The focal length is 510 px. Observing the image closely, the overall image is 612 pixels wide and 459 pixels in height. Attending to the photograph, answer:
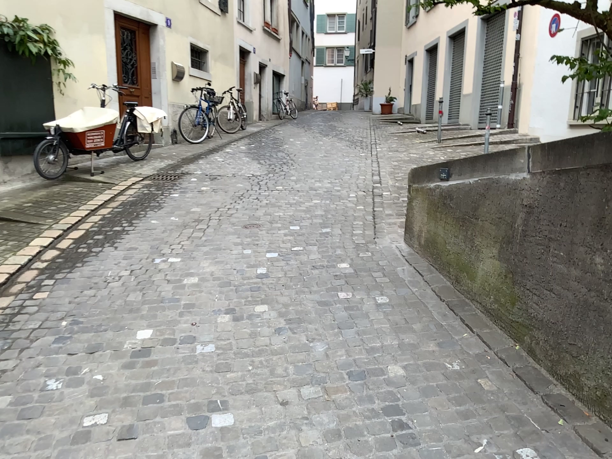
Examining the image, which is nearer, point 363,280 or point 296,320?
point 296,320

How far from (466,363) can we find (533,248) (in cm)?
68

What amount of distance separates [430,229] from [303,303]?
1175mm

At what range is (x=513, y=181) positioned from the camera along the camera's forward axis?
9.22 ft

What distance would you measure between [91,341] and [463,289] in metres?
2.27

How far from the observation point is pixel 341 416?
222 cm

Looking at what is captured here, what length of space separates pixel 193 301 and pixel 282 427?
1370 mm

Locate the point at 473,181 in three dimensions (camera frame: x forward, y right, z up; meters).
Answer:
(3.19, 1.08, 0.30)

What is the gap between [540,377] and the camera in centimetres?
243

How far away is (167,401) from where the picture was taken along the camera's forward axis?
233cm

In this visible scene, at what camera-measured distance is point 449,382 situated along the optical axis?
8.00ft

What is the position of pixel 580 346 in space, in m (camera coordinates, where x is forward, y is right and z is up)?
(2.29, 1.26, -0.53)

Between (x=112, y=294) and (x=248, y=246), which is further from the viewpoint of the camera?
(x=248, y=246)

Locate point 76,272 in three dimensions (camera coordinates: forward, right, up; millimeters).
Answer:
(3795, -1672, -319)

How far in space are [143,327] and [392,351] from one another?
56.5 inches

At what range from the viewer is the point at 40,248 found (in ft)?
13.8

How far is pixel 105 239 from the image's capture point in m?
4.50

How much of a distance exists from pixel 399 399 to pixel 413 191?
2.04m

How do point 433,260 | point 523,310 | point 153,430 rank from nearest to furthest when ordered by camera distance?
1. point 153,430
2. point 523,310
3. point 433,260

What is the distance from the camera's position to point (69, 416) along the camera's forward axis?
2242mm

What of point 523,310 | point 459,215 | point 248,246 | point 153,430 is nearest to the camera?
point 153,430

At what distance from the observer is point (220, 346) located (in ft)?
9.11
